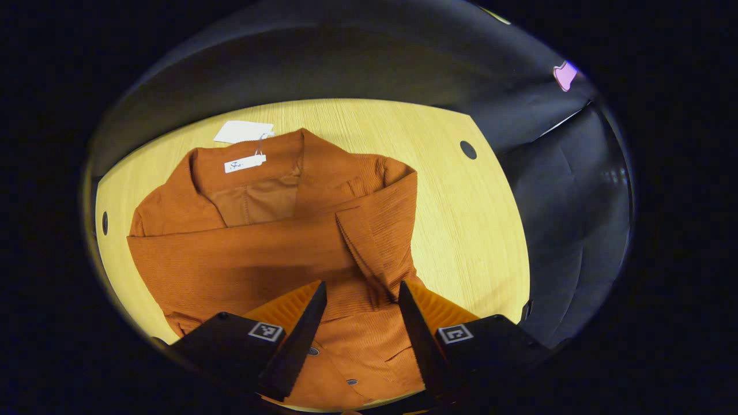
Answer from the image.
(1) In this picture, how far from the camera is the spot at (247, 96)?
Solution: 16.2 cm.
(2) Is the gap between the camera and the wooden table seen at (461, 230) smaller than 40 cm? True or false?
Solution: true
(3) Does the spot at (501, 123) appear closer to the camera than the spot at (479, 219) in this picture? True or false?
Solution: false
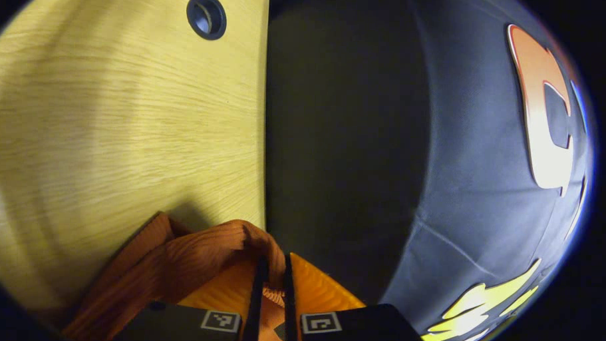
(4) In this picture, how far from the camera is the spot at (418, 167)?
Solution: 16.9 cm.
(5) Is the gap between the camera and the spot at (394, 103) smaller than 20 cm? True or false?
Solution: true
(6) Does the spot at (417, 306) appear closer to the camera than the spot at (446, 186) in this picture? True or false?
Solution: false
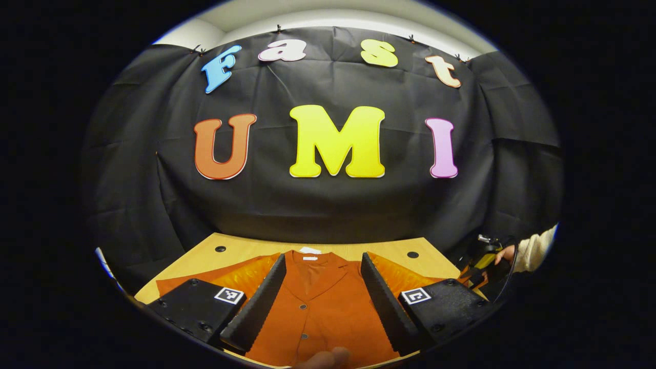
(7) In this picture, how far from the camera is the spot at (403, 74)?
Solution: 48.6 cm.
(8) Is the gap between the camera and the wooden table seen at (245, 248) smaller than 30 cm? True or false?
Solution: false
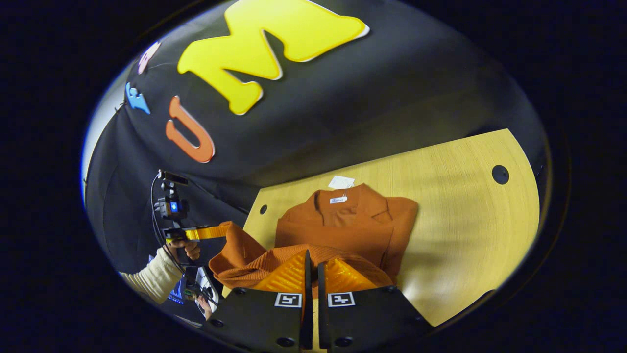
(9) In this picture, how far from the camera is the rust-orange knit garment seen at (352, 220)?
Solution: 37.9 cm.
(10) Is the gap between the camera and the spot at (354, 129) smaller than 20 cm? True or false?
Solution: false
